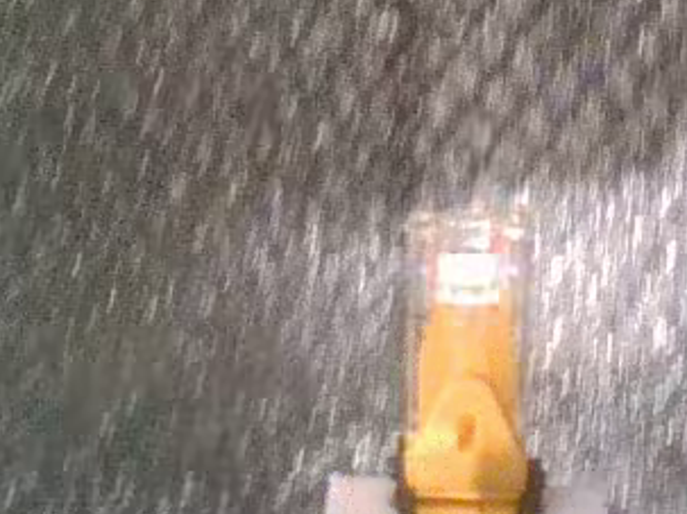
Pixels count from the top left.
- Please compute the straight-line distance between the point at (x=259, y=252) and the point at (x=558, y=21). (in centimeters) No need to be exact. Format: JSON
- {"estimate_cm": 8}
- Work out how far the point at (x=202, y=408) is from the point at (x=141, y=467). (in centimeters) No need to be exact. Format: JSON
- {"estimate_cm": 2}
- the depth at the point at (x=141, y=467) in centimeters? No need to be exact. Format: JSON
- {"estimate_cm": 30}
